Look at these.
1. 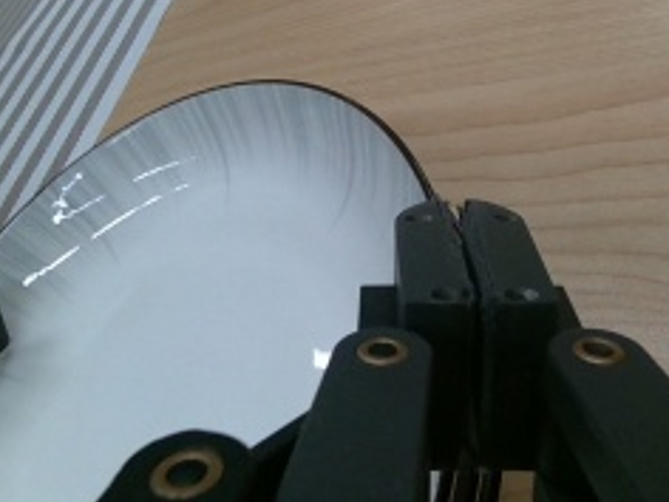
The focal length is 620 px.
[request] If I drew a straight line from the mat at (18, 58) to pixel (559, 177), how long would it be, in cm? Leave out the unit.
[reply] 37.4
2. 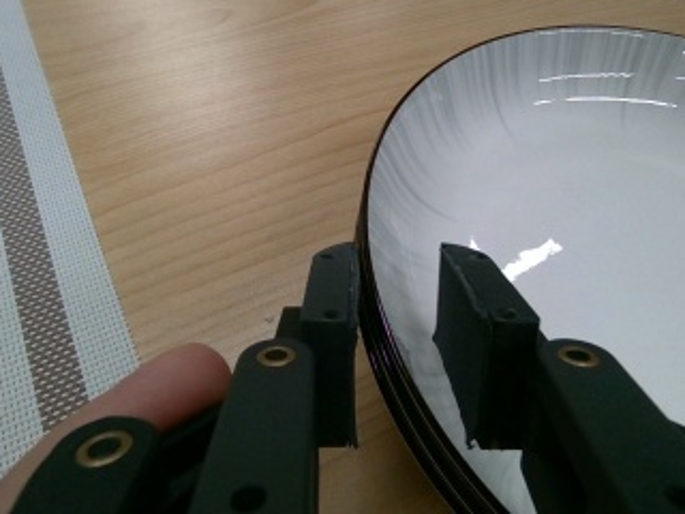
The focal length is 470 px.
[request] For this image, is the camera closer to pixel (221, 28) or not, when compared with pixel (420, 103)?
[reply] no
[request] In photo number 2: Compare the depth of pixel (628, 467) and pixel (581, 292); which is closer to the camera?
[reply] pixel (628, 467)
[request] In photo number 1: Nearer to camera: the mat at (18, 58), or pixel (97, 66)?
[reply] pixel (97, 66)
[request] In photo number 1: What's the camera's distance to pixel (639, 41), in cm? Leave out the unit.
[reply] 18.0
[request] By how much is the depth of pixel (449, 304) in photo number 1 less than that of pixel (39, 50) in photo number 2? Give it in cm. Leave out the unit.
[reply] 12.5
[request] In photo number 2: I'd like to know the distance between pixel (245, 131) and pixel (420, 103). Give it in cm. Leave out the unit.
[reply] 7.8
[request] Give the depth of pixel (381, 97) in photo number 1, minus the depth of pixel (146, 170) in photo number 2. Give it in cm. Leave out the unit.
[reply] 5.4
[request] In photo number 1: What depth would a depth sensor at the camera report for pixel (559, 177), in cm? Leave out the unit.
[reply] 17.1
